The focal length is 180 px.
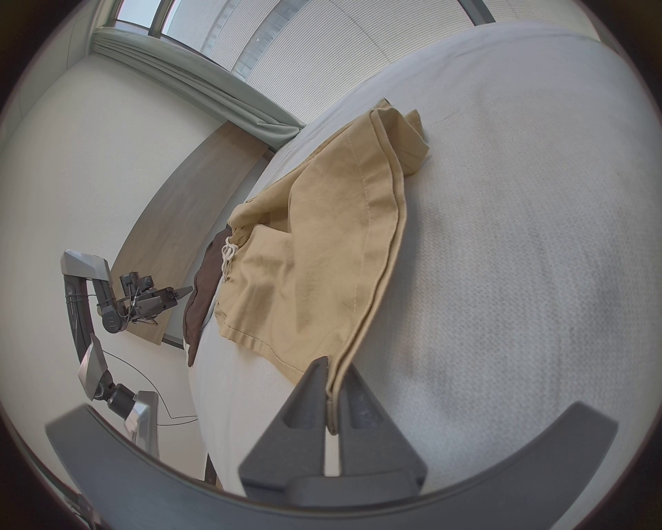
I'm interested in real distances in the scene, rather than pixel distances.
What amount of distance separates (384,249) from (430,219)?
4.1cm

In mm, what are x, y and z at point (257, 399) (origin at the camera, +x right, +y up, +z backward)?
(-66, -123, -134)

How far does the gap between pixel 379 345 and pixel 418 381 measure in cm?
2.7

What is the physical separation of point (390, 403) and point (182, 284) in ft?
3.416

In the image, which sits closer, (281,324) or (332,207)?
(332,207)

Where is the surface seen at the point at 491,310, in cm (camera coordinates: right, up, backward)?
(6.8, -1.8, -5.7)

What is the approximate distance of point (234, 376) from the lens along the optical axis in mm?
185

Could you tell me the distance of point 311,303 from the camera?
118 mm

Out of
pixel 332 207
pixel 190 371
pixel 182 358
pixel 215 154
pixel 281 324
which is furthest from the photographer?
pixel 215 154

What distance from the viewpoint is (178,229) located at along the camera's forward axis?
30.55 inches

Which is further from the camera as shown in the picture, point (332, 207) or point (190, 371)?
point (190, 371)

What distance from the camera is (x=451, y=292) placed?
73 mm

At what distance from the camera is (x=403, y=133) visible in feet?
0.316

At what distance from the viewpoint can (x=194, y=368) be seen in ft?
1.177

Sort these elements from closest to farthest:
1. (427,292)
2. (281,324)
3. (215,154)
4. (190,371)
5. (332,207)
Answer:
(427,292)
(332,207)
(281,324)
(190,371)
(215,154)

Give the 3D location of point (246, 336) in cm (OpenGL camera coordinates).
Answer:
(-8.5, -7.3, -16.8)

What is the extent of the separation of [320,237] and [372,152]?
63 mm

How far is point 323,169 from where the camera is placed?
121 mm

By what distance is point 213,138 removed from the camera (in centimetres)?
92.7

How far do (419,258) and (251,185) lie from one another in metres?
1.277

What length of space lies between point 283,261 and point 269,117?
130.6 centimetres

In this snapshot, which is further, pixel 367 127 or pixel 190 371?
pixel 190 371

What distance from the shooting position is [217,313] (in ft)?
1.012
